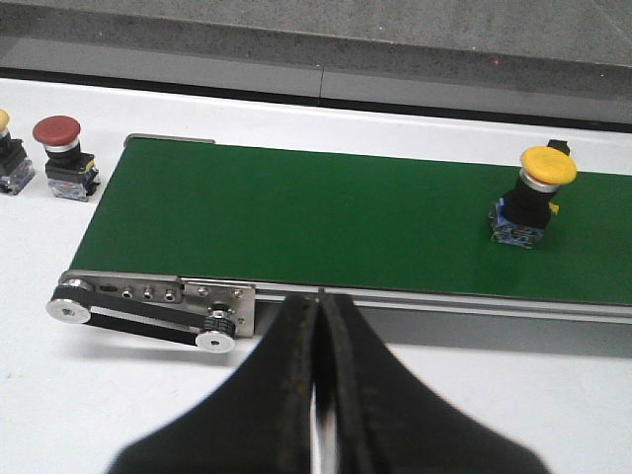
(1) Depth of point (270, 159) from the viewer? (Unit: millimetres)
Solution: 425 mm
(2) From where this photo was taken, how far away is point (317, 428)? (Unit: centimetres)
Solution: 10.1 cm
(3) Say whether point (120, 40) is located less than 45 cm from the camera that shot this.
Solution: Nope
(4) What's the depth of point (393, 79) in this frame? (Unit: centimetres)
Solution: 58.9 cm
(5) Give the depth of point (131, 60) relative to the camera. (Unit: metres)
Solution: 0.582 m
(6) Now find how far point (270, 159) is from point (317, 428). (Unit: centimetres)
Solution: 34.0 cm
